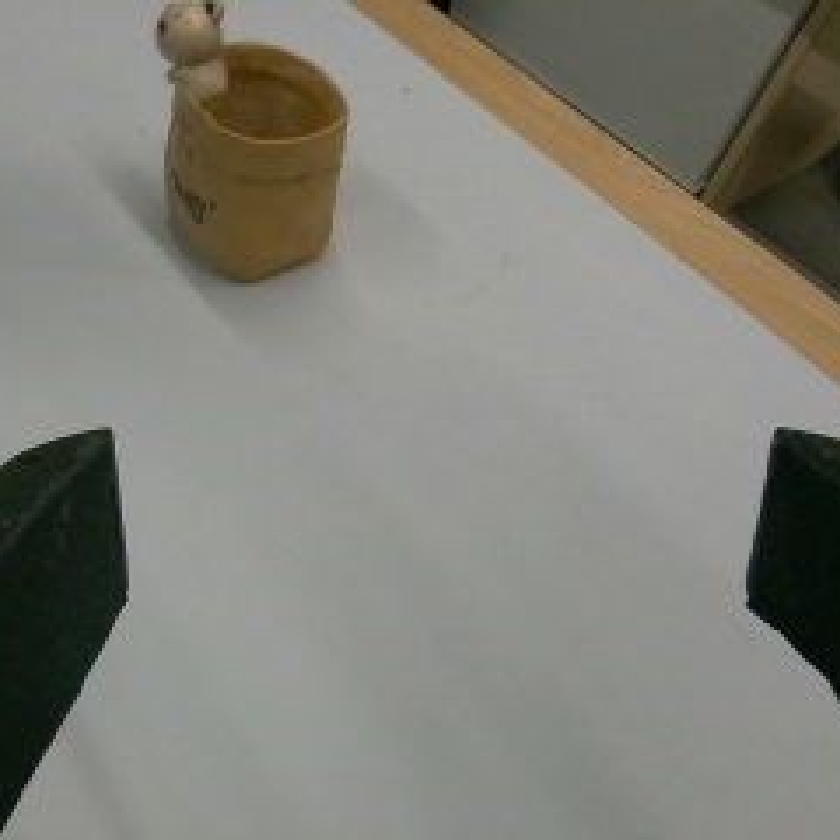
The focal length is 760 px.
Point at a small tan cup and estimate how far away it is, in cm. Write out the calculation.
Position in the image: (253, 148)
Edge pixels: (170, 149), (336, 175)
Size in pixels = √((336 - 170)² + (175 - 149)²) = 168 px
Actual size ≈ 7.2 cm
Depth = focal length · actual size / size in pixels = 760 · 7.2 / 168 = 32.6 cm
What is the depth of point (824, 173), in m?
1.755
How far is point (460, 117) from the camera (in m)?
0.480
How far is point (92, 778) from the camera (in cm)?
22.1
